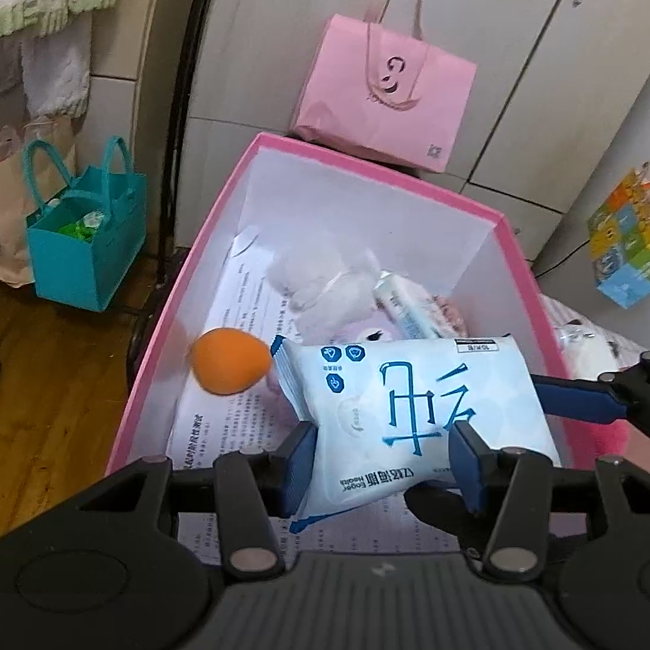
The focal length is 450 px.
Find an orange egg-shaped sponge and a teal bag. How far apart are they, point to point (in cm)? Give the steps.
Orange egg-shaped sponge: pixel (230, 362), depth ≈ 24.6 cm
Teal bag: pixel (84, 240), depth ≈ 67.4 cm
Difference across the image ≈ 49.1 cm
Depth difference = 67.4 - 24.6 = 42.8 cm
Total distance = sqrt(difference across the image^2 + depth difference^2) = sqrt(49.1^2 + 42.8^2) = 65.1 cm
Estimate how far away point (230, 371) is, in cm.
24.7
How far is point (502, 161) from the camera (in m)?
1.045
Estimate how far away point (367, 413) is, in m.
0.162
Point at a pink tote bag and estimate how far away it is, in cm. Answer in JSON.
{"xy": [384, 88], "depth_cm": 77.1}
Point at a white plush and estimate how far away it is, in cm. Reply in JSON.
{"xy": [322, 287], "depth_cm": 31.6}
